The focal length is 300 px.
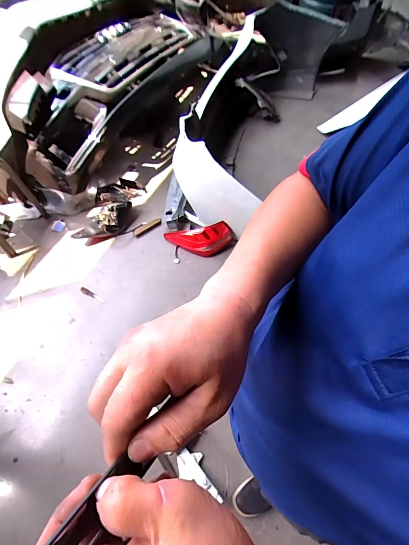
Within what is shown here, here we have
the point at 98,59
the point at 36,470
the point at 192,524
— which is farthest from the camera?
the point at 98,59

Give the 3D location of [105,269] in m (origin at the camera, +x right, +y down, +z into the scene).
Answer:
(-0.516, -0.015, 1.557)

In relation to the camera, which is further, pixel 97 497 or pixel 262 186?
pixel 262 186

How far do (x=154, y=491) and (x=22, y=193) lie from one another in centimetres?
177.1

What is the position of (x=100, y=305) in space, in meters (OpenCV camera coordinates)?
(-0.516, 0.161, 1.479)

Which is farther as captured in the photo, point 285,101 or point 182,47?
point 285,101

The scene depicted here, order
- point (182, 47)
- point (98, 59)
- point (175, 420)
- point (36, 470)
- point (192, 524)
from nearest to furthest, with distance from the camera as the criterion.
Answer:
1. point (192, 524)
2. point (175, 420)
3. point (36, 470)
4. point (98, 59)
5. point (182, 47)

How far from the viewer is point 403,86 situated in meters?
0.247

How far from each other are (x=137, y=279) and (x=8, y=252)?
26.11 inches

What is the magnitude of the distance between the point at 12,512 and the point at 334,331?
1.446 m

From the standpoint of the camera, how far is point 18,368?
132.1cm

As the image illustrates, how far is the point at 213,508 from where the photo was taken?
0.168m

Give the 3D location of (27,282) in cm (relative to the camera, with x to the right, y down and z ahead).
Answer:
(-86.5, 5.1, 146.1)

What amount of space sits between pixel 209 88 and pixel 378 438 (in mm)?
2474

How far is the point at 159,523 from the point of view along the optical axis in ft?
0.506

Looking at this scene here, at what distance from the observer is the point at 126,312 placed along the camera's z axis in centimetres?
150.4

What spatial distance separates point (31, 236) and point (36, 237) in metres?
0.026

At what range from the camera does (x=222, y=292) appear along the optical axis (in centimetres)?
24.7

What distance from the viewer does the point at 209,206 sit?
1571 millimetres

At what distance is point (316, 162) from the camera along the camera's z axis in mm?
321

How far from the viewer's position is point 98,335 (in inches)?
55.40

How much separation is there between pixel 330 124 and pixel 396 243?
2.295m

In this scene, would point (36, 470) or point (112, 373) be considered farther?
point (36, 470)
